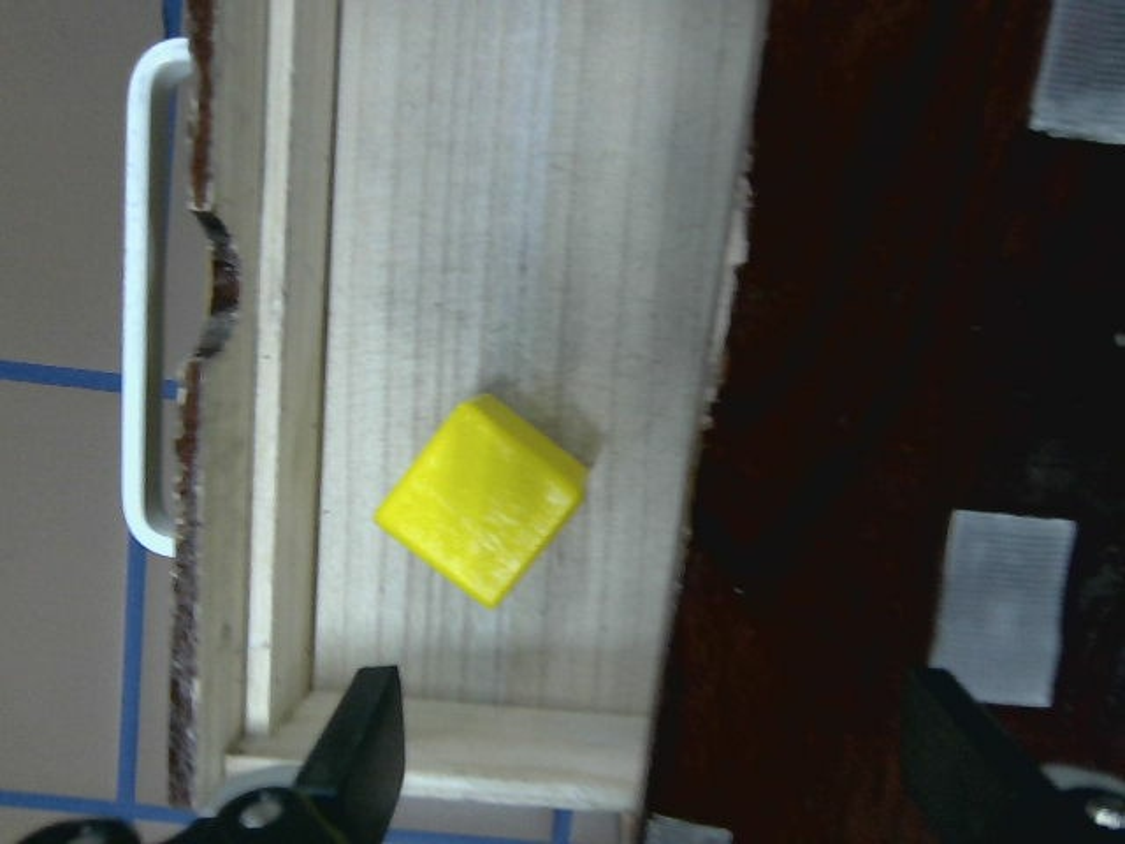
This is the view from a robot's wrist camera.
Tell me the width of the block at pixel (486, 496) in the real world. 4.9 cm
Need depth of the block at pixel (486, 496) from the camera. 25.8 cm
Camera-to-white handle at pixel (162, 69) range? 25.6 cm
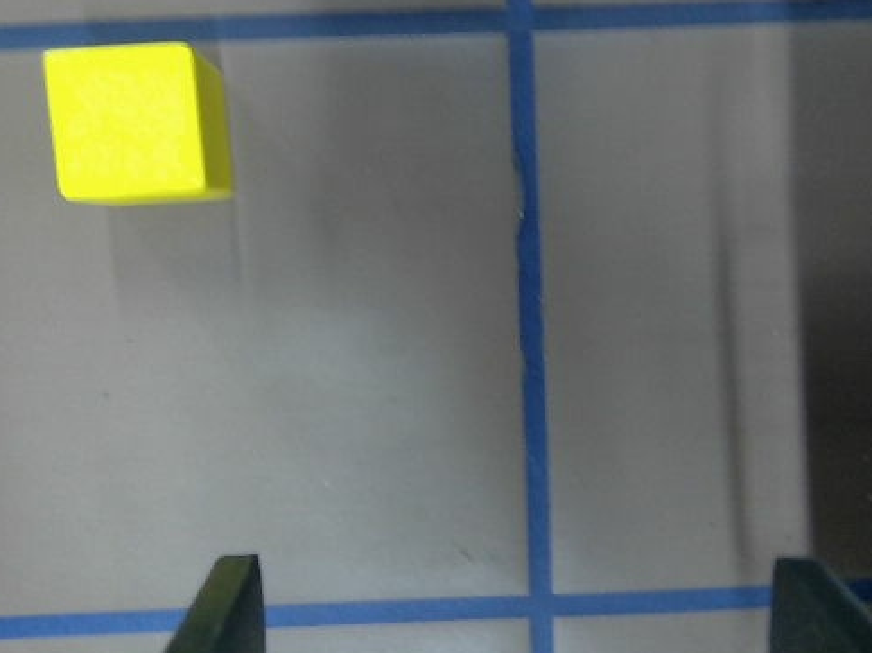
Need depth of the block at pixel (140, 137) from the camera. 29.2 cm
